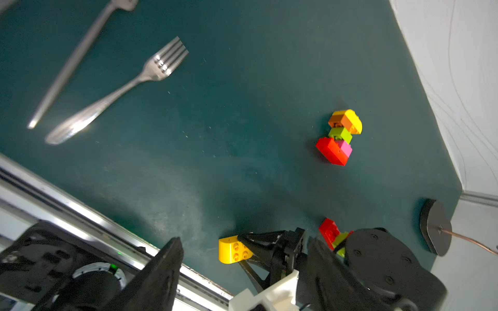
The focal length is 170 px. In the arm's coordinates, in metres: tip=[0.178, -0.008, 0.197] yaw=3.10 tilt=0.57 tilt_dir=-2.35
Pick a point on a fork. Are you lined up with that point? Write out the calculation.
Fork: pixel (159, 66)
Spot straight below the gripper: (197, 179)
Gap right in the image ≈ -0.047 m
Gap up in the image ≈ 0.148 m
Image right, in the arm's axes = (cos(yaw), sin(yaw)) = (cos(3.10), sin(3.10)) = (-0.999, 0.042)
Image up, in the arm's axes = (-sin(yaw), cos(yaw)) = (-0.042, -0.999)
Move = gap right × image right + gap up × image up = -0.047 × (-0.999, 0.042) + 0.148 × (-0.042, -0.999) = (0.041, -0.150) m
Target = tip + move = (0.178, -0.008) + (0.041, -0.150) = (0.219, -0.158) m
Length of the move = √(0.041² + (-0.150)²) = 0.156 m
Lined up (within 0.02 m)? 0.156 ≥ 0.02, so no
